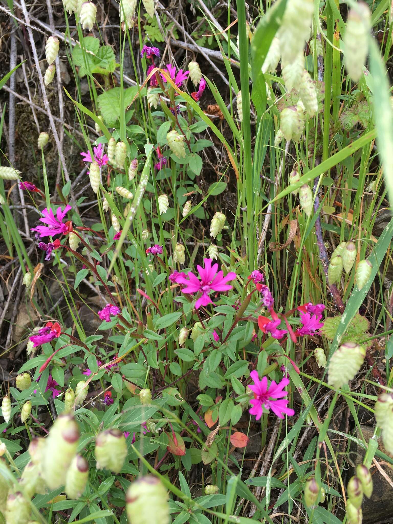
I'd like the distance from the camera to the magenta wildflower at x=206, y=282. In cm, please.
about 23.0 cm
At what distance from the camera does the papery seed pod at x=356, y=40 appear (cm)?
about 13.9 cm
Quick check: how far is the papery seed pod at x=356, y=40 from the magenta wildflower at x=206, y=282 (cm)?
about 11.7 cm
